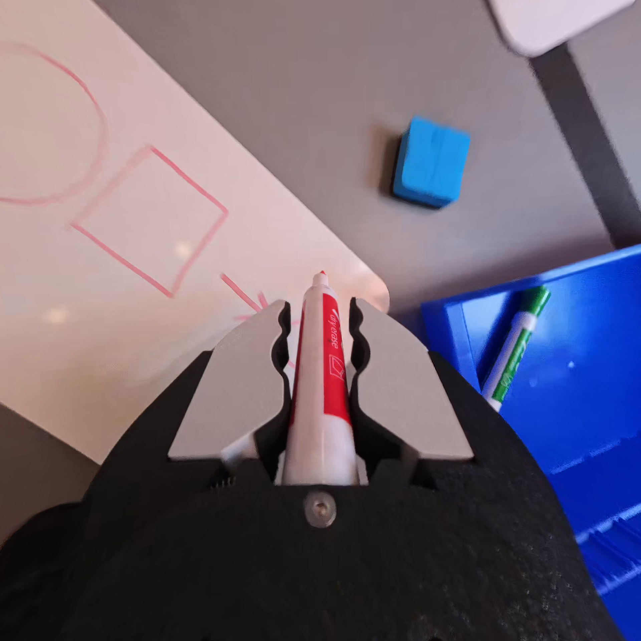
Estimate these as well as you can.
(1) Could you estimate how far the point at column 32, row 600 is from the camera? (Unit: inches) Answer in a sentence.
Solution: That's 6 inches.
(2) Which sits further from the lens, the point at column 178, row 259 or the point at column 446, row 473? Answer in a sentence.
Solution: The point at column 178, row 259 is deeper.
(3) checking depth order, the point at column 636, row 531 or the point at column 26, row 573 nearer the camera? Answer in a sentence.
Solution: Pretty sure it's the point at column 26, row 573.
(4) The point at column 361, row 422 vs the point at column 104, row 296: is the first one nearer the camera?
Solution: yes
(5) Estimate, in the real 3D scene, the distance from the point at column 104, row 296 to the point at column 32, row 600. (Unit: inches) Tell me briefly.
Solution: Close to 7 inches.
